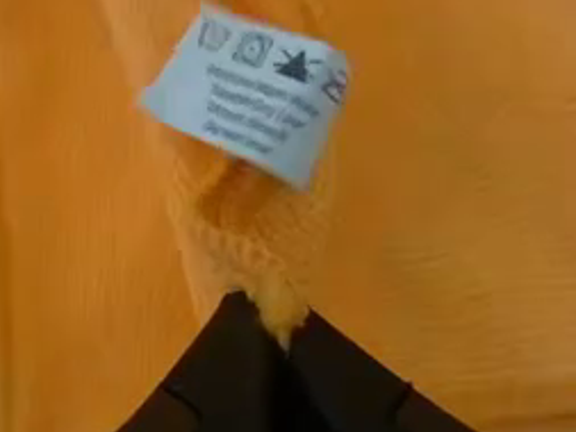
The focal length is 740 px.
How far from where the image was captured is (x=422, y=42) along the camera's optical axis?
0.466ft

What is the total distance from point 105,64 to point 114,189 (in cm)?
2.8

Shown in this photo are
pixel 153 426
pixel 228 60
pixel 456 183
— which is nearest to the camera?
pixel 153 426

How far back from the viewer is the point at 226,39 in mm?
115

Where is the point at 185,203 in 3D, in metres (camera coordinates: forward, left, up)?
(0.117, 0.017, 0.002)

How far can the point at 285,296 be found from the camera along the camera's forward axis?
10.6 cm

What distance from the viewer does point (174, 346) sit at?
13.1 cm

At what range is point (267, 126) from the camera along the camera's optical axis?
110 mm

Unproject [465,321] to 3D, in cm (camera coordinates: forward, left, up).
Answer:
(12.8, -2.9, -1.8)

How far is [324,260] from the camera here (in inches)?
5.11

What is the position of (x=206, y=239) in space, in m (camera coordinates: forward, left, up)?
(0.115, 0.013, -0.004)

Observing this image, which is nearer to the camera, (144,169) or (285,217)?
(285,217)

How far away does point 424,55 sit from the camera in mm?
141

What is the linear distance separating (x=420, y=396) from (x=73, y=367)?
0.077 metres

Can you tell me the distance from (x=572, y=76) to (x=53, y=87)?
0.328 ft

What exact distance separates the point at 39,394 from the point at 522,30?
0.112 meters

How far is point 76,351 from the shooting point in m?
0.133

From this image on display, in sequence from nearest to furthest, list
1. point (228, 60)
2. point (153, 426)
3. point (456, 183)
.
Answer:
1. point (153, 426)
2. point (228, 60)
3. point (456, 183)

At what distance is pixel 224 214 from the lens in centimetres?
11.7

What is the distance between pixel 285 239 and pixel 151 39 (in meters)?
0.043

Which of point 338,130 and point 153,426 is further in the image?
point 338,130

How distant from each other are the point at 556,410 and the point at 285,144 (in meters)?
0.062

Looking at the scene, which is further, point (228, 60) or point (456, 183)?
point (456, 183)
